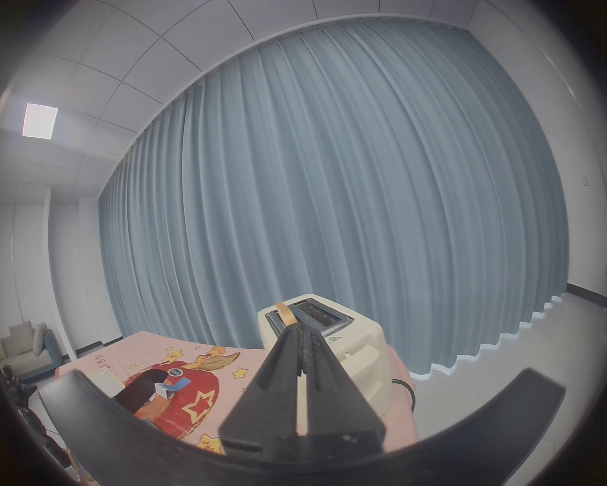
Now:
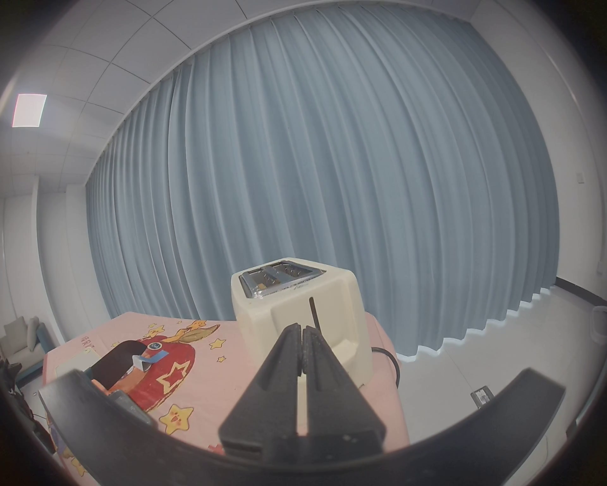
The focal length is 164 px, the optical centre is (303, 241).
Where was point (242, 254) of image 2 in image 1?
[257, 276]
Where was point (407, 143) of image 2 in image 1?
[418, 164]
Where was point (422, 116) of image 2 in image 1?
[432, 135]
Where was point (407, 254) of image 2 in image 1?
[420, 275]
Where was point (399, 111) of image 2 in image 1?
[408, 132]
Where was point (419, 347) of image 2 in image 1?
[433, 365]
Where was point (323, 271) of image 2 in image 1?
[351, 319]
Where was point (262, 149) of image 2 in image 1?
[276, 173]
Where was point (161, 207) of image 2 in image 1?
[175, 227]
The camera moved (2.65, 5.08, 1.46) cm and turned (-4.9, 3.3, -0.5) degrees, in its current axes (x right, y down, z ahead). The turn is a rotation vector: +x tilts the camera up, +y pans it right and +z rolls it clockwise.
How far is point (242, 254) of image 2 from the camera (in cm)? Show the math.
In image 1: (257, 276)
Lens distortion: small
With the camera's turn undone = (257, 276) rotated by (4.9, -3.3, 0.5) degrees = (247, 262)
Disparity in y = 262 - 254 = 8 px, too small to triangulate
Depth ≈ 92.8 cm
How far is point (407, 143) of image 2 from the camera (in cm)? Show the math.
In image 1: (418, 164)
Lens distortion: too large to triangulate
Depth ≈ 69.6 cm
